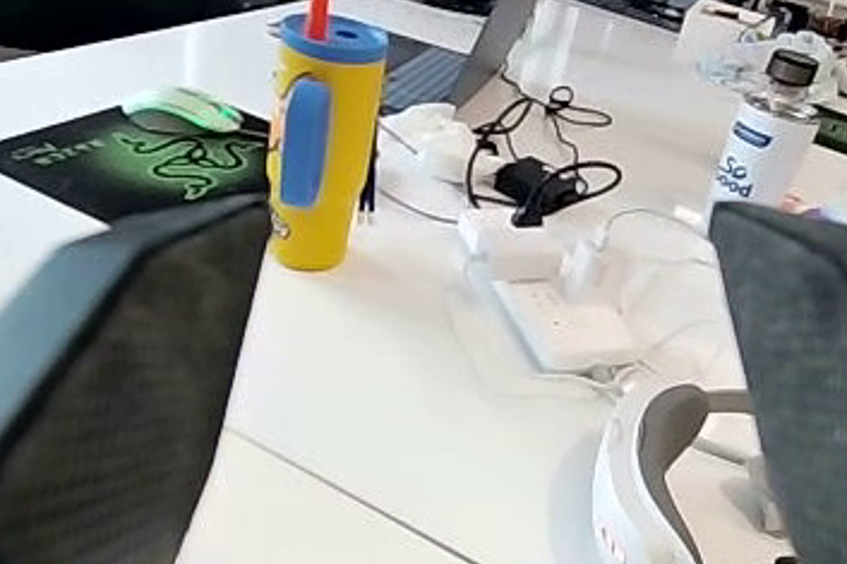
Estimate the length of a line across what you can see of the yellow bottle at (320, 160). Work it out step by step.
Physical span ~ 21.5 cm
Edges: (309, 271), (336, 18)
Span in pixels = sqrt((336 - 309)**2 + (271 - 18)**2) = 254 px
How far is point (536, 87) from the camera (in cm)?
123.1
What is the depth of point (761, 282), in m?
0.087
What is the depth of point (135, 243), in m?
0.073
